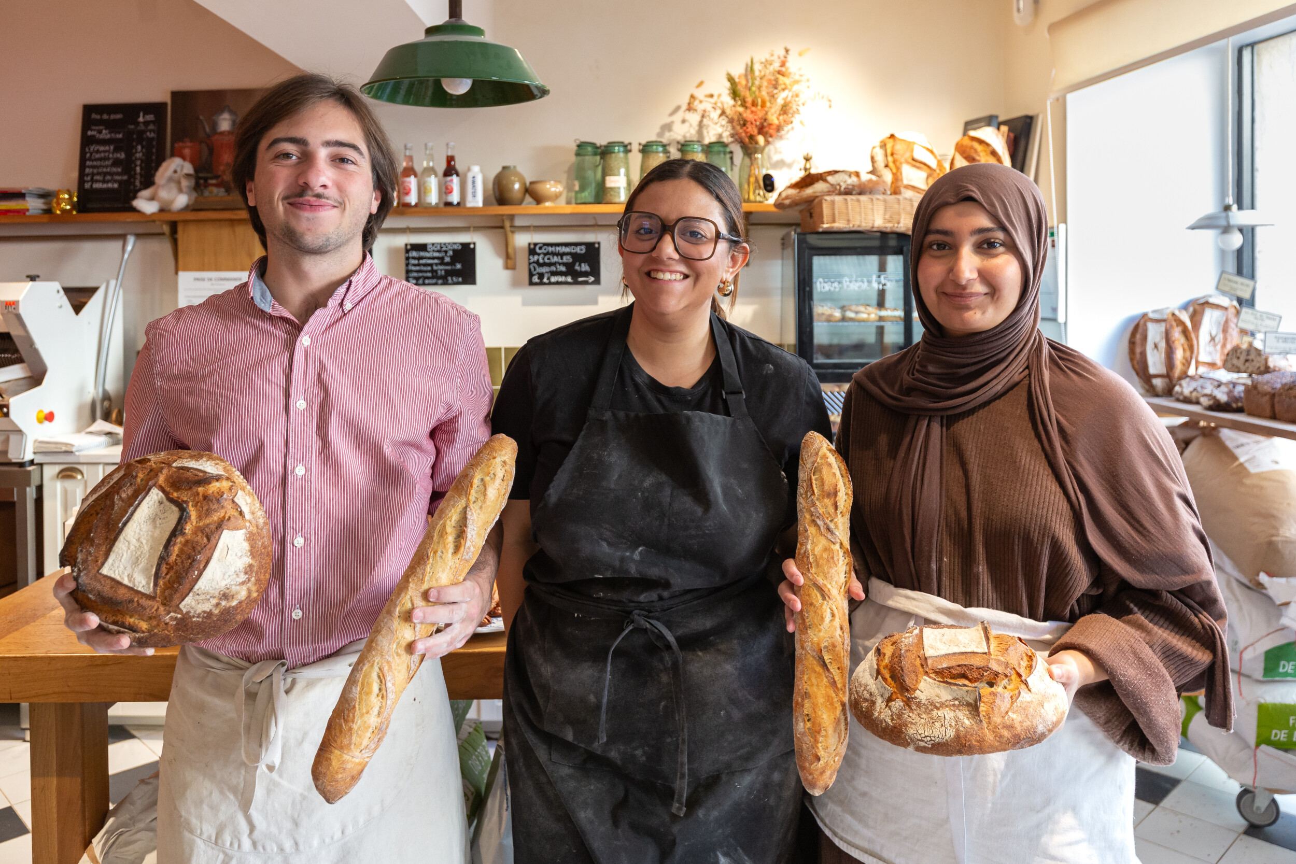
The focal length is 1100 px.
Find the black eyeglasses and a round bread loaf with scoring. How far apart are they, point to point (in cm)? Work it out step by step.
Black eyeglasses: at (680, 232), depth ≈ 131.8 cm
Round bread loaf with scoring: at (957, 692), depth ≈ 105.6 cm
Offset across the image ≈ 55.3 cm
Depth offset = 131.8 − 105.6 = 26.2 cm
Straight-line distance = √(offset across the image² + depth offset²) = √(55.3² + 26.2²) = 61.2 cm
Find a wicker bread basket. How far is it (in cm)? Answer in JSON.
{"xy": [859, 214], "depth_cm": 317.4}
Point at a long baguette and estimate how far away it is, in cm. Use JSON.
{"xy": [397, 624], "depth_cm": 111.6}
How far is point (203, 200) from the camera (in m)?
3.44
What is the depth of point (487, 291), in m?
3.70
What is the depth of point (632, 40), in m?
3.61
